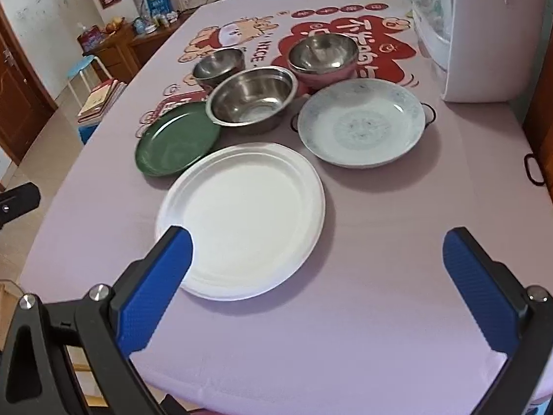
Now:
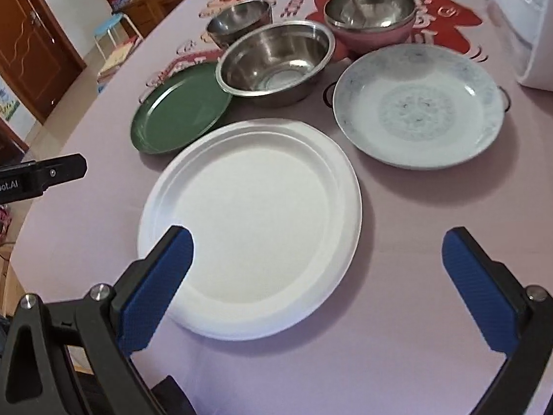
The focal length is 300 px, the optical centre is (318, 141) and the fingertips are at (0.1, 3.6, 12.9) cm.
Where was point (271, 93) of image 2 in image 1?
[251, 124]
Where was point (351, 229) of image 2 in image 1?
[318, 215]
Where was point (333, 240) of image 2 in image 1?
[305, 224]
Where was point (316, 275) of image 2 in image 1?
[294, 249]
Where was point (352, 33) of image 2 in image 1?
[310, 74]
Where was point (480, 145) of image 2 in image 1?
[407, 147]
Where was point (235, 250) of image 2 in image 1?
[233, 240]
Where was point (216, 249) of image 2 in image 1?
[215, 242]
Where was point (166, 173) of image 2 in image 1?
[172, 190]
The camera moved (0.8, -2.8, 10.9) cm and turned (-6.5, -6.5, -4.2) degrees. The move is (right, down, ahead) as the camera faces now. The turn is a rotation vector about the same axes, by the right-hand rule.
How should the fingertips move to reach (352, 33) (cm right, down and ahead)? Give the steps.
Match in image 1: (310, 74)
Lens distortion: small
With the camera's turn undone = (310, 74) rotated by (6.5, 6.5, 4.2) degrees = (351, 38)
Shift in y = 38 − 33 = 5 px, too small to triangulate
Depth by eye ≈ 33.7 cm
Right of the camera ≈ 4.1 cm
Down from the camera ≈ -12.8 cm
From the fingertips = (right, down, depth) − fingertips = (4.1, -12.8, 33.7) − (0.1, 3.6, 12.9) = (4.0, -16.4, 20.8) cm
Would the fingertips close on that exact spot? no
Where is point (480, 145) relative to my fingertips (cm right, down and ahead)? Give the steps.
Match in image 1: (407, 147)
Lens distortion: too large to triangulate
Depth by eye ≈ 24.8 cm
Right of the camera ≈ 14.9 cm
Down from the camera ≈ 0.4 cm
From the fingertips = (right, down, depth) − fingertips = (14.9, 0.4, 24.8) − (0.1, 3.6, 12.9) = (14.8, -3.2, 11.9) cm
Would the fingertips close on that exact spot? no
